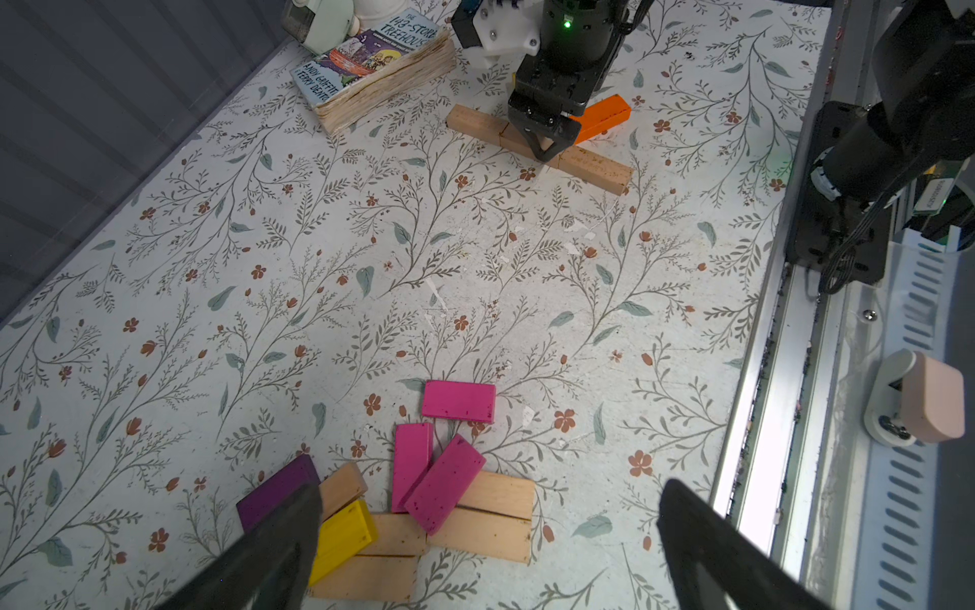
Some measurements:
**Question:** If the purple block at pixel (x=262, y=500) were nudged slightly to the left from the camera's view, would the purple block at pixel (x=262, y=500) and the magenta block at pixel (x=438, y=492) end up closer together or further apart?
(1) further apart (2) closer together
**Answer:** (1)

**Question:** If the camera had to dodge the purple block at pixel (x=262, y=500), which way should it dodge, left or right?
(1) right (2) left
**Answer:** (1)

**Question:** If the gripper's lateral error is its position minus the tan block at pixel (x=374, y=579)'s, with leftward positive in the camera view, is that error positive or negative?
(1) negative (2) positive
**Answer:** (1)

